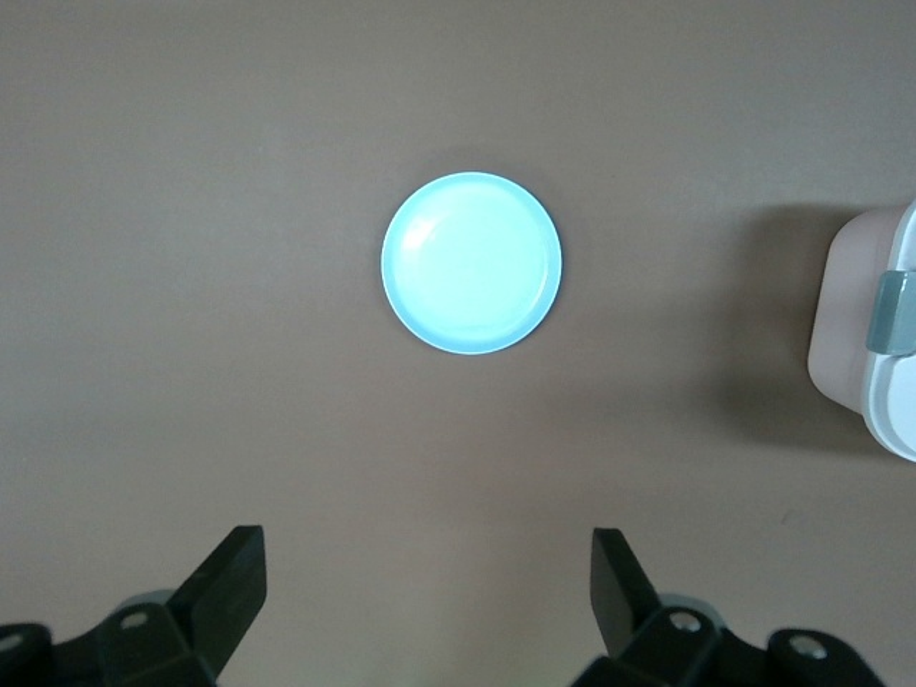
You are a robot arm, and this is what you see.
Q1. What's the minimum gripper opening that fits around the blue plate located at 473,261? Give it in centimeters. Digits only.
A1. 18.4

